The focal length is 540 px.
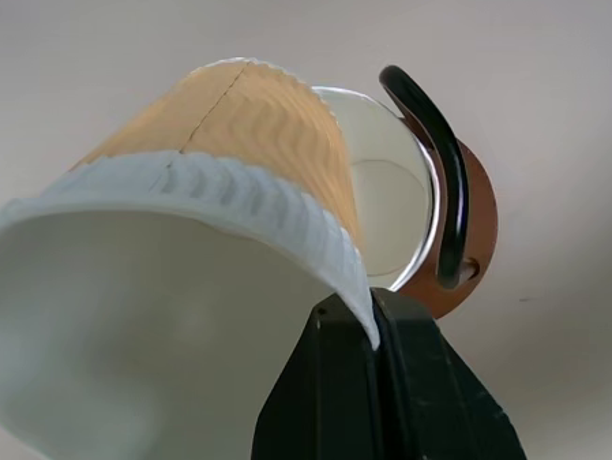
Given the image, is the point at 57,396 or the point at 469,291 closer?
the point at 57,396

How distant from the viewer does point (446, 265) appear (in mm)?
158

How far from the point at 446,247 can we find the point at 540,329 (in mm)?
126

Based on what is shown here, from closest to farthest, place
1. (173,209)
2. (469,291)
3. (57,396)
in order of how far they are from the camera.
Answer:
(173,209)
(57,396)
(469,291)

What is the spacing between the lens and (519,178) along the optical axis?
10.08 inches

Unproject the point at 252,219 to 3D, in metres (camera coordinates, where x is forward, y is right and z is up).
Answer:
(0.064, -0.006, 0.001)

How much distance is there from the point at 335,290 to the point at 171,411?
0.06m

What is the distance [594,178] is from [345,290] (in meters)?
0.22

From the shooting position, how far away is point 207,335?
0.388 feet

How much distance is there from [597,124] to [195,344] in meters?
0.22

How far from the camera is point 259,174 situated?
7.3cm

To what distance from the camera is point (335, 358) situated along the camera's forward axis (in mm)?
68

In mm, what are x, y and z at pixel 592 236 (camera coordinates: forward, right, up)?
(247, 131, -3)

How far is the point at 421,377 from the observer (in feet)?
0.21

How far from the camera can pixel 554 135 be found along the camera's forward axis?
0.25 meters

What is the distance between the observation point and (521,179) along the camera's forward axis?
0.26 meters

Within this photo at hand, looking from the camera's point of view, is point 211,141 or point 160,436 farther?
point 160,436

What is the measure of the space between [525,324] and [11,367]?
228 millimetres

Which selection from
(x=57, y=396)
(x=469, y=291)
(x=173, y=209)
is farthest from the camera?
(x=469, y=291)

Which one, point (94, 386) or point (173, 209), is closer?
point (173, 209)

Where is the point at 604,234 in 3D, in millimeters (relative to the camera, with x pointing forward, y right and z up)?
(245, 136, -2)

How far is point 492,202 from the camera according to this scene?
25.3 centimetres

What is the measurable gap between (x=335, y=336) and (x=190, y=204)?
0.03 m
